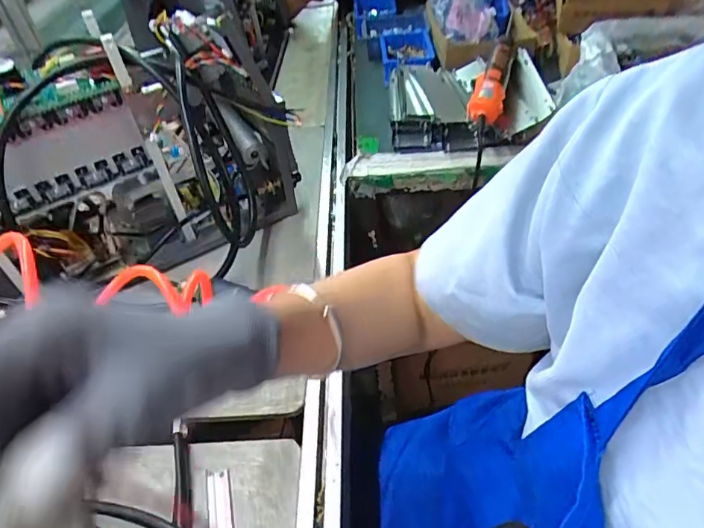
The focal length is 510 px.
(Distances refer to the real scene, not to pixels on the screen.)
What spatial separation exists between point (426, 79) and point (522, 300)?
0.707 meters

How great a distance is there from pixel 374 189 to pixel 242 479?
469 mm

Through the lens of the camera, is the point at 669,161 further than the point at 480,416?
No

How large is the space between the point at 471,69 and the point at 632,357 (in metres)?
0.786

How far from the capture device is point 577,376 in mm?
240

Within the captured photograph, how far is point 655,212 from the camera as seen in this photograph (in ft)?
0.645

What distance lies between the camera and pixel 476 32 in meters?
1.013

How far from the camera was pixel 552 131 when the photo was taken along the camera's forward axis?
0.253 meters

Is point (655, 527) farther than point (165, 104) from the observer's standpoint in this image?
No

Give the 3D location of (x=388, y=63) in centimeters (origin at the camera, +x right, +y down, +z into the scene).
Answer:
(6.8, -37.9, 96.2)

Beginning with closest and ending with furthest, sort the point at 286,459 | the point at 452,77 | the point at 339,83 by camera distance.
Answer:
1. the point at 286,459
2. the point at 452,77
3. the point at 339,83

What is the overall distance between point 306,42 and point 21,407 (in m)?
1.205

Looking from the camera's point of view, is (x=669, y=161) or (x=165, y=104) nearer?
(x=669, y=161)

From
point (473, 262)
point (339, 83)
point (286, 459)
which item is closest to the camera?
point (473, 262)

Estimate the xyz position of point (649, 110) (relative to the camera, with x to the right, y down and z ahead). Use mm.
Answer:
(122, -63, 207)

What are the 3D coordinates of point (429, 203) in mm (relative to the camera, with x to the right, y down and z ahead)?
(167, -132, 1102)

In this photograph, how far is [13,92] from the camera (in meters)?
0.591

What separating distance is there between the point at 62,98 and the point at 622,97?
0.589m

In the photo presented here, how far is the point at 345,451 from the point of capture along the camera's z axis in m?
0.491

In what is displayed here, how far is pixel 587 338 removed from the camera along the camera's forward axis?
0.228 meters

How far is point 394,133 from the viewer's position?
0.837 metres

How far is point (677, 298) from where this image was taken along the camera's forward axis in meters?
0.193

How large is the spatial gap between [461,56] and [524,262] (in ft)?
2.647
